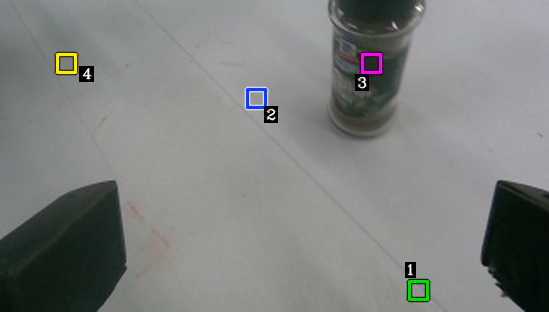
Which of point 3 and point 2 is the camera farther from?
Point 2 sits farther back.

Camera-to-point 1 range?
Point 1 sits about 17.1 cm away.

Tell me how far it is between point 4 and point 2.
About 16.6 cm apart.

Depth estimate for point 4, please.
Around 29.5 cm.

